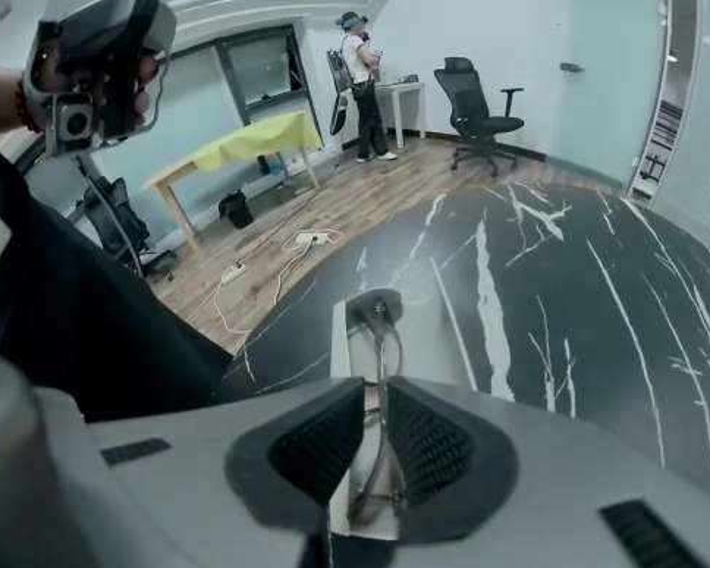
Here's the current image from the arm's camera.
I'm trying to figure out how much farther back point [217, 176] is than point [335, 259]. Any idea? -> about 1.85 meters
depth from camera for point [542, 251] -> about 0.19 meters
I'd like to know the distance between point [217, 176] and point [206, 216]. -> about 0.47 meters
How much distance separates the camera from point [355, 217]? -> about 1.59 meters
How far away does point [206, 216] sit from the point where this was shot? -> about 2.11 meters
